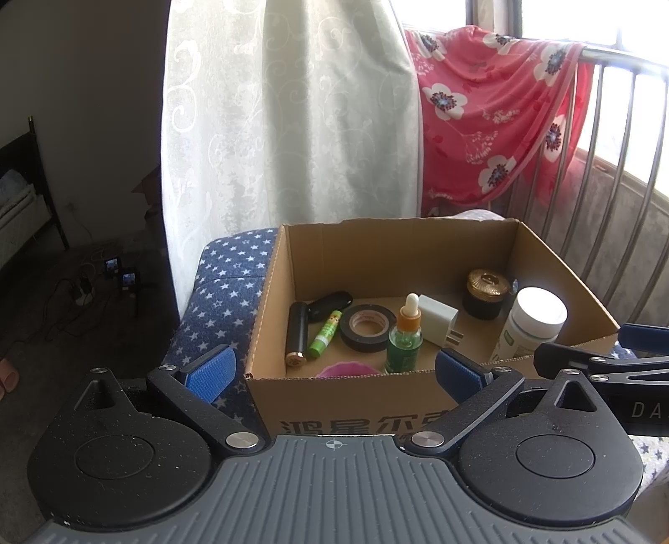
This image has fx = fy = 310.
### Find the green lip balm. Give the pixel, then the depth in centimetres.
(325, 334), 33.6 centimeters

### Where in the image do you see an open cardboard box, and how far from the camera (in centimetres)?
(376, 251), 36.9 centimeters

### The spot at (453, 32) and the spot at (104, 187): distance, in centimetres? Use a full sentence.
A straight line from the spot at (453, 32) to the spot at (104, 187) would be 211.6 centimeters long.

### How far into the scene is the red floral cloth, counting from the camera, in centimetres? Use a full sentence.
Seen from the camera, the red floral cloth lies at a depth of 107.8 centimeters.

